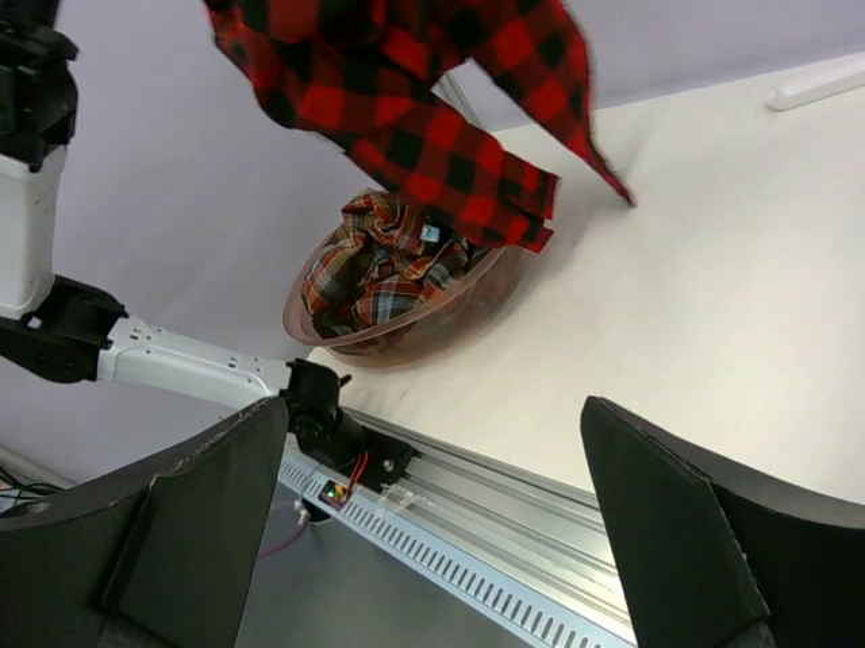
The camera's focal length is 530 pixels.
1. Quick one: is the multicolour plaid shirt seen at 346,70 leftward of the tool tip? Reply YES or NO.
YES
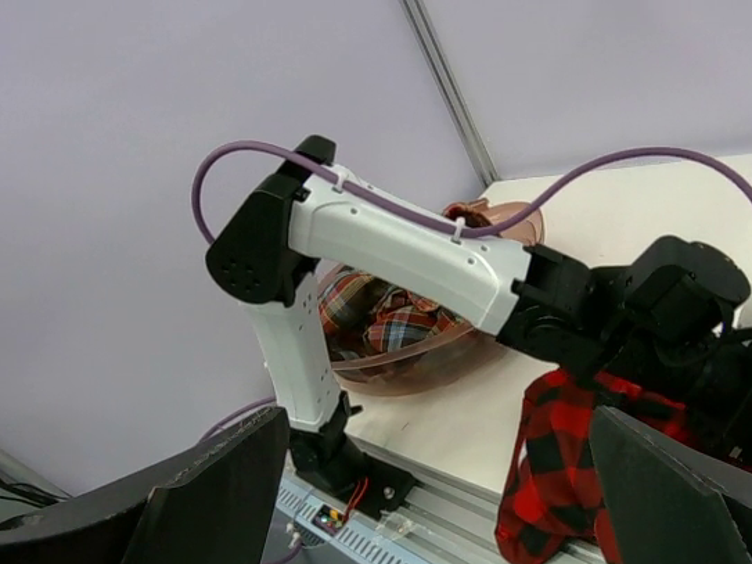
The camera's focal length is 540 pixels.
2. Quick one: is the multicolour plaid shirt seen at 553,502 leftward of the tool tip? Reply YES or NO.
NO
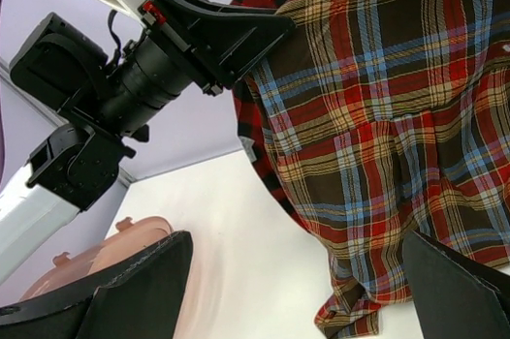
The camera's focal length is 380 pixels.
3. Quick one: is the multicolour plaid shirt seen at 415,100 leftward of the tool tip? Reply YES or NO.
NO
